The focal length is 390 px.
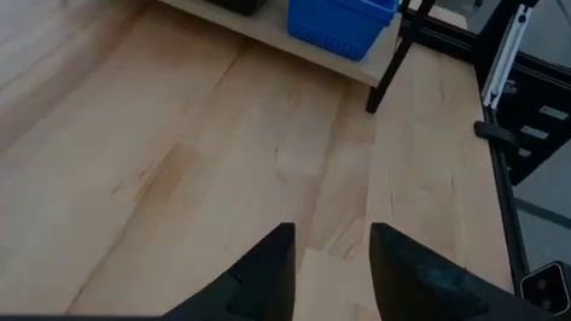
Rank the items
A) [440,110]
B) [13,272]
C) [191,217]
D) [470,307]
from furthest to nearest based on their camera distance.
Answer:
1. [440,110]
2. [191,217]
3. [13,272]
4. [470,307]

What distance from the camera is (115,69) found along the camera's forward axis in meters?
0.413

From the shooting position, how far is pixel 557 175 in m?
2.006

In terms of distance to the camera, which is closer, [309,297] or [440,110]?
[309,297]

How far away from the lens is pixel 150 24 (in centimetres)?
48.1

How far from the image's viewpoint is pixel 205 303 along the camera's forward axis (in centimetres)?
6.2

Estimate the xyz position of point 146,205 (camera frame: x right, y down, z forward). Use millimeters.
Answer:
(-110, 36, 314)

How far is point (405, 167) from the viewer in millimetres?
423

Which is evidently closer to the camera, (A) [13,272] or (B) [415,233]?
(A) [13,272]

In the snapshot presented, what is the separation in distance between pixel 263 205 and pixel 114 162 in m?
0.131

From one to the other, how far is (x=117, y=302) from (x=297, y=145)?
219 millimetres

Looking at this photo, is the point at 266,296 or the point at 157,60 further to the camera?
the point at 157,60

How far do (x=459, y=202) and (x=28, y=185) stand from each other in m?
0.395

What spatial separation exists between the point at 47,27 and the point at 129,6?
10.1 centimetres

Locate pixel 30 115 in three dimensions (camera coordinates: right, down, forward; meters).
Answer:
(-0.220, -0.039, 0.347)

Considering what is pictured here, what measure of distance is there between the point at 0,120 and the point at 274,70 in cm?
27.9

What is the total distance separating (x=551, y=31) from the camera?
3064mm

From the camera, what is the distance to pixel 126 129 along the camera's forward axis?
0.363 meters

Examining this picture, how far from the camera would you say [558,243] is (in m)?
1.660

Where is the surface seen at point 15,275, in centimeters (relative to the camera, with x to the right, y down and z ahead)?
(-17.6, 7.5, 25.7)

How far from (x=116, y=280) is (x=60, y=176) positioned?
0.102 meters

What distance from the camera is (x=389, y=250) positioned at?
0.085 metres

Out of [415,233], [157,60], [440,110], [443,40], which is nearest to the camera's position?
[415,233]
